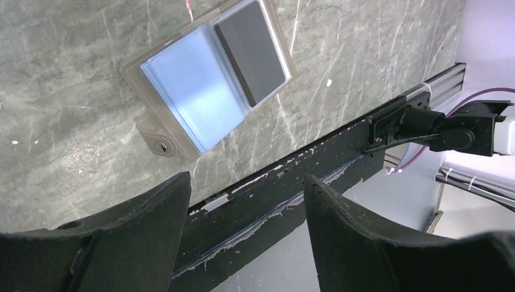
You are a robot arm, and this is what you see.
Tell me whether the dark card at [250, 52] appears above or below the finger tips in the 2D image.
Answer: above
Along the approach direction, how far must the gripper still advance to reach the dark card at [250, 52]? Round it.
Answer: about 15 cm
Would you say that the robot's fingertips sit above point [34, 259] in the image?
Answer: yes
